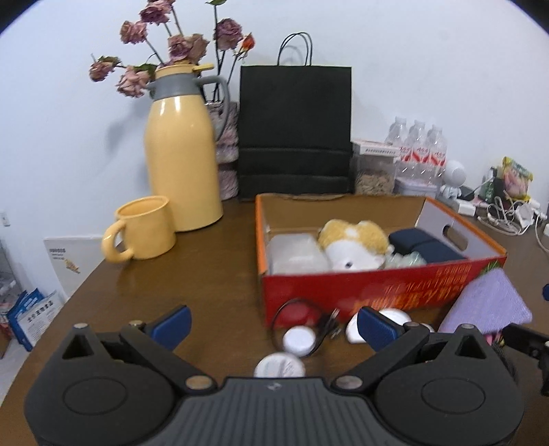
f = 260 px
Can you see the brown desk? Format: JSON
=> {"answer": true}
Range to point x=315, y=277? In centimetres, please. Format: JSON
=> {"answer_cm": 21.8}
Is the yellow mug in front of point x=248, y=215, as seen from the camera? Format: JSON
=> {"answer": true}
Find a dark blue case. Give the pixel, then the depth in centimetres. Format: JSON
=> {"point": [425, 245], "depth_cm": 31.0}
Which of these is closer to the viewer: point x=226, y=156 or the yellow-and-white plush toy? Format: JSON
=> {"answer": "yellow-and-white plush toy"}
